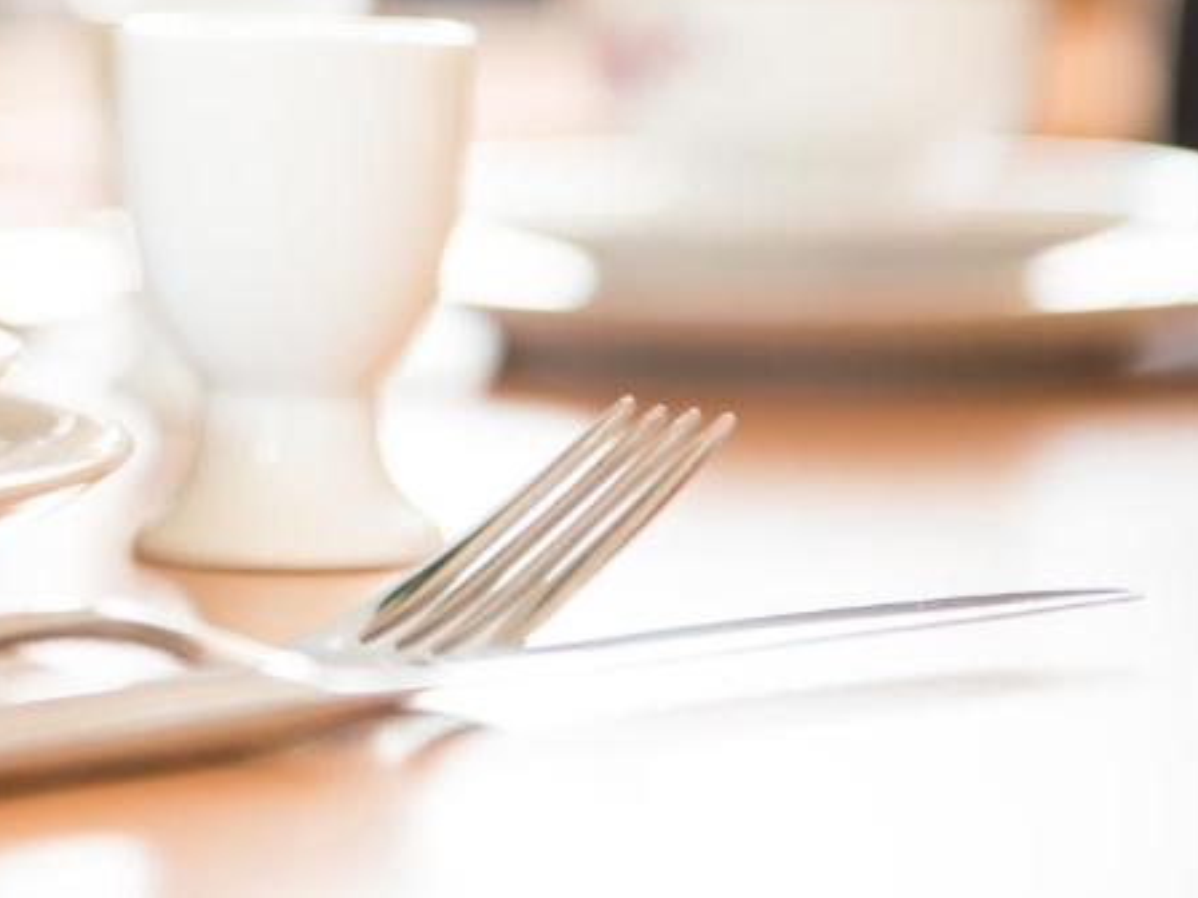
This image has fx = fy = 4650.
For the white egg cup at <290, 263> versus the silver fork at <375, 632>, the deeper object is the white egg cup.
The white egg cup at <290, 263> and the silver fork at <375, 632> are 9.5cm apart.
At its longest, the white egg cup at <290, 263> measures roughly 7.1cm.
